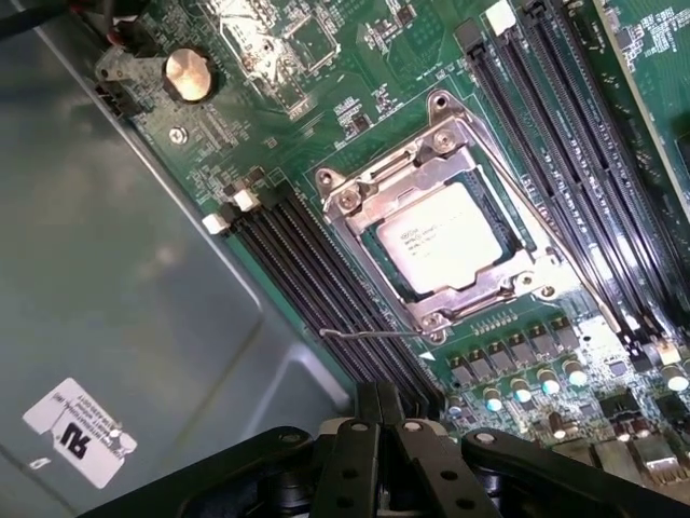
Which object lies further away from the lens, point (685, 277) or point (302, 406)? Point (302, 406) lies farther out.
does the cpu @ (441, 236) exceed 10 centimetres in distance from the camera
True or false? True
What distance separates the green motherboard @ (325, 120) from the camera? 17.5 centimetres.
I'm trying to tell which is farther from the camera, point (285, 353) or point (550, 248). Point (285, 353) is further away.
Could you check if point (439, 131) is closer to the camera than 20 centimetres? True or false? True
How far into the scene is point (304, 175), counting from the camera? 18.8 centimetres or so.
